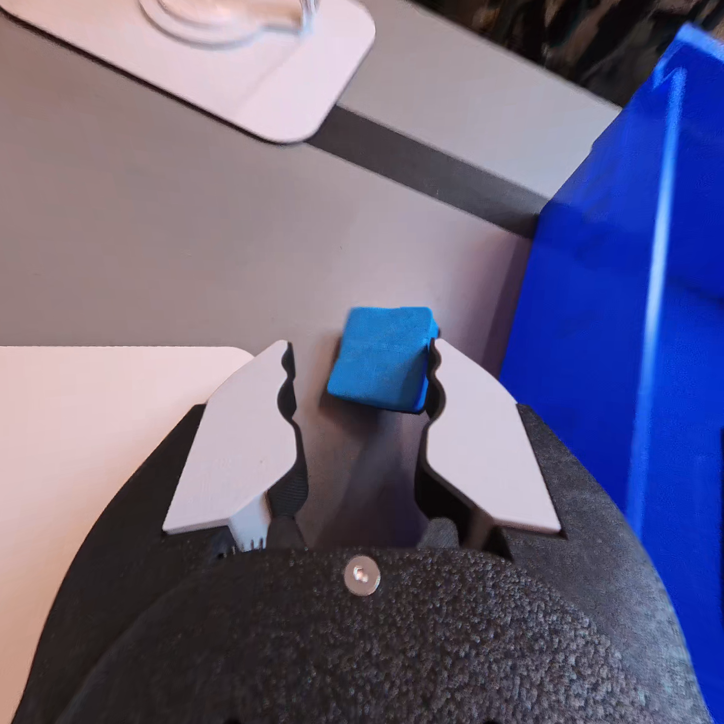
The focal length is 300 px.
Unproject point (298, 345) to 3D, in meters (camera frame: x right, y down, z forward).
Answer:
(-0.037, -0.009, 0.178)

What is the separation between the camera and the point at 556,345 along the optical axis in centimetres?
14.3

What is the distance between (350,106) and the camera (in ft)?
0.76

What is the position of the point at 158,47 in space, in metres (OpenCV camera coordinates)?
(-0.139, -0.215, 0.207)

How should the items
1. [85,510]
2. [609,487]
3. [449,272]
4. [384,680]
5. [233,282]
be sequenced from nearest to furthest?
[384,680] → [609,487] → [85,510] → [233,282] → [449,272]

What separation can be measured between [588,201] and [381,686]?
217 mm

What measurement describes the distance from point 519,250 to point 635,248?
120 mm

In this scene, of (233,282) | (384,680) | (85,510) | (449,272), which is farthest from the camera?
(449,272)

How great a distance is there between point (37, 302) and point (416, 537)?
0.770 feet

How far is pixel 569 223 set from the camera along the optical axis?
179mm

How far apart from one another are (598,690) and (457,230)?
0.23 meters

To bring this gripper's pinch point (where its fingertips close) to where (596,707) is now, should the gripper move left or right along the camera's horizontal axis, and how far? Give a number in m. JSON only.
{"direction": "right", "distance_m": 0.029}

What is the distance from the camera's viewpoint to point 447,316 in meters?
0.20

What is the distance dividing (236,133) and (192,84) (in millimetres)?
43

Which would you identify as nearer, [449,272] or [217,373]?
[217,373]

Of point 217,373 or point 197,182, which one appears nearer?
point 217,373

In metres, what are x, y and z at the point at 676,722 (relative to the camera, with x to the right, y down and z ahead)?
(0.040, 0.046, 0.039)

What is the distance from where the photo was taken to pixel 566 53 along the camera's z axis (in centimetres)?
140.1

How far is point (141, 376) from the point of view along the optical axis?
6.24 inches

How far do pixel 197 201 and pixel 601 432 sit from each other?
23.6 centimetres

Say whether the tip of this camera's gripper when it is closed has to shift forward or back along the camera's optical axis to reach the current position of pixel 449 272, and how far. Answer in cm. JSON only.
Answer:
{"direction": "forward", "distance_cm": 6.6}

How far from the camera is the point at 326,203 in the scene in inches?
8.11

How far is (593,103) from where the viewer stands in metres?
0.28

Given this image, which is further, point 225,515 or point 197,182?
point 197,182

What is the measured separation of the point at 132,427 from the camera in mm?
152

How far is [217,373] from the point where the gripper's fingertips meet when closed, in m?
0.08

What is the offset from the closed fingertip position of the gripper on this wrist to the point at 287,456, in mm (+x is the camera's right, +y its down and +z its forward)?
(-18, 31, -70)
